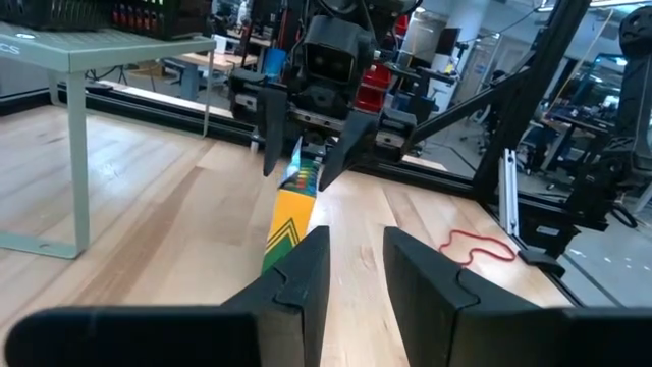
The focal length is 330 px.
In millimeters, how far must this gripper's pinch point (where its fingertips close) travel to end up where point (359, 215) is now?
329

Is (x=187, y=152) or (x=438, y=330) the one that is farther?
(x=187, y=152)

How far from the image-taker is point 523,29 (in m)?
4.194

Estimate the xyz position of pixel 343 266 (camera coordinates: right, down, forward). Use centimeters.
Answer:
(1.5, 8.0, 33.0)

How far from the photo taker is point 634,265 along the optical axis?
8.372 ft

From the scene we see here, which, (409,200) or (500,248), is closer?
(500,248)

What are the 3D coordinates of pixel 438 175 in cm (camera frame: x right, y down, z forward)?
(20.9, -2.0, 62.6)

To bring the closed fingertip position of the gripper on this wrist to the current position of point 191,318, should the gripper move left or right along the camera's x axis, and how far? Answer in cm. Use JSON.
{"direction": "left", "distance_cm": 2.5}

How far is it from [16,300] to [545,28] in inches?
26.65

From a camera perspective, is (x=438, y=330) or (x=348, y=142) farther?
(x=348, y=142)

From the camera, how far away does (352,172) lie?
57.4 cm

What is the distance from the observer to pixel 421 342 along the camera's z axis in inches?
2.96

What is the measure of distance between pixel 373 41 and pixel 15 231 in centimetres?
33.2

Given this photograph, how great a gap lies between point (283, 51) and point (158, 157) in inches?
129.46

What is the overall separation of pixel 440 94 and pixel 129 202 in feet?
13.702

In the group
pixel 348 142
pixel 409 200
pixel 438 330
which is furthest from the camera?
pixel 409 200

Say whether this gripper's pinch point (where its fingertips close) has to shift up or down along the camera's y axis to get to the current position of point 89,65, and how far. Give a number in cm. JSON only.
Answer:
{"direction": "up", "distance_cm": 9.6}

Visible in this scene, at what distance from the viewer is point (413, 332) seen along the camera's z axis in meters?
0.080

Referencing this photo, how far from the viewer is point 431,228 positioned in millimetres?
458

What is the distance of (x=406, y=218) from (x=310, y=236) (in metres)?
0.386

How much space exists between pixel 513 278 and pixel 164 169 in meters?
0.448

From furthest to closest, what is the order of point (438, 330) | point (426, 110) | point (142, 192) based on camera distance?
point (426, 110), point (142, 192), point (438, 330)

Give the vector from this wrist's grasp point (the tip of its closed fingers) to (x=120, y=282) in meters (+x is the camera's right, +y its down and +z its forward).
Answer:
(-0.163, 0.052, 0.131)

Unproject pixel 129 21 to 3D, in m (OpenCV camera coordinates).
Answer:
(-0.192, -0.159, 0.315)

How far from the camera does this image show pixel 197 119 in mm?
546

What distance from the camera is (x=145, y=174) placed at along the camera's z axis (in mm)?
386

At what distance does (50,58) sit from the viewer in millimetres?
190
